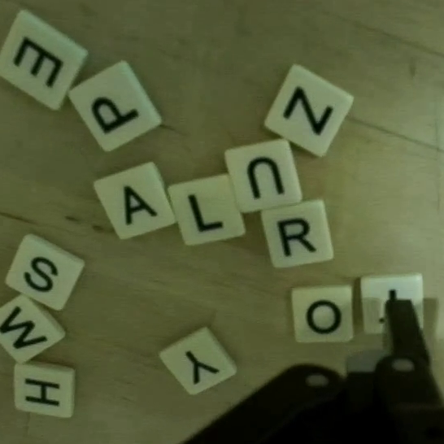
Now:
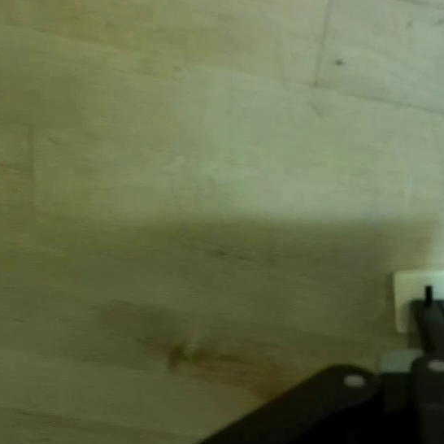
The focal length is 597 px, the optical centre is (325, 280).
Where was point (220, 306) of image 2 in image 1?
out of view
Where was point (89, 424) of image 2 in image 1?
out of view
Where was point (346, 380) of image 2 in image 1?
on the gripper
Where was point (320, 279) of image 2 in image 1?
out of view
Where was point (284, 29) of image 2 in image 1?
out of view
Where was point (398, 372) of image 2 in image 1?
on the gripper
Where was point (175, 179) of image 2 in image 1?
out of view
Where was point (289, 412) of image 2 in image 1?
on the gripper
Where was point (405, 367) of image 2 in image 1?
on the gripper
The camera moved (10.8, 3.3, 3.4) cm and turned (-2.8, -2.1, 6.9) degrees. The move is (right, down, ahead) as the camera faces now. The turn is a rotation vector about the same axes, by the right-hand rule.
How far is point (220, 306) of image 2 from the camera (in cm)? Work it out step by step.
In image 1: out of view, so can't triangulate
Estimated depth ≈ 17.5 cm
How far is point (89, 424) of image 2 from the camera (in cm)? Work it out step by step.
In image 1: out of view, so can't triangulate
Estimated depth ≈ 19.5 cm
